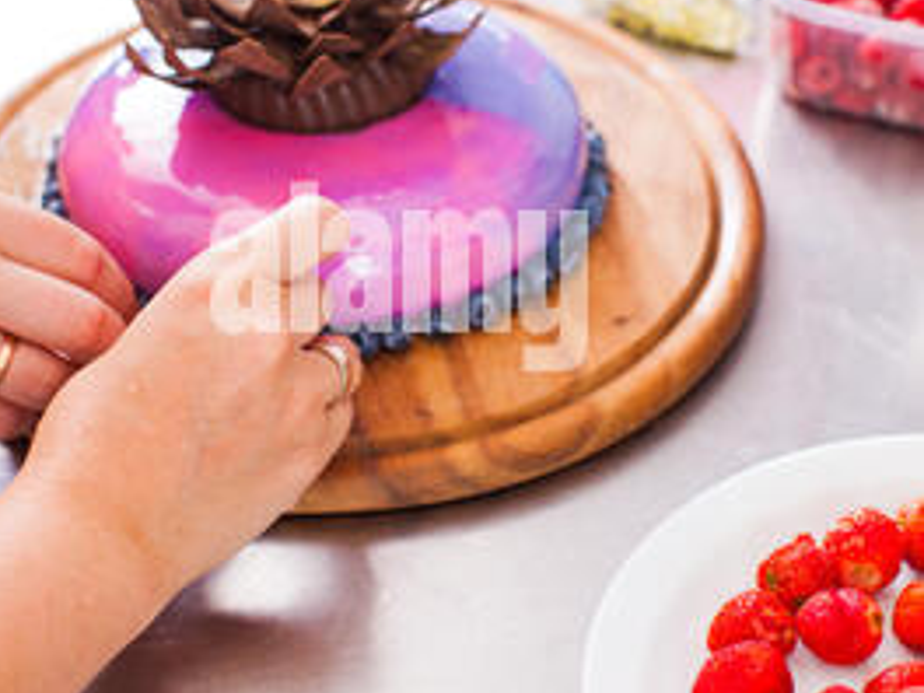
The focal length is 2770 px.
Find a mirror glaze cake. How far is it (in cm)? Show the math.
Pixel: (337, 117)
Edge pixels: (127, 47), (603, 201)
Size in the image = √((603 − 127)² + (201 − 47)²) = 500 px
Physical size ≈ 18.6 cm
Depth = focal length × physical size / size in the image = 2770 × 18.6 / 500 = 103.0 cm
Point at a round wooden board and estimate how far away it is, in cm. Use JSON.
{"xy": [610, 302], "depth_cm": 103.6}
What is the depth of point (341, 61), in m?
1.020
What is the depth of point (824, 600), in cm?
89.7
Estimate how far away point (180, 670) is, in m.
0.939
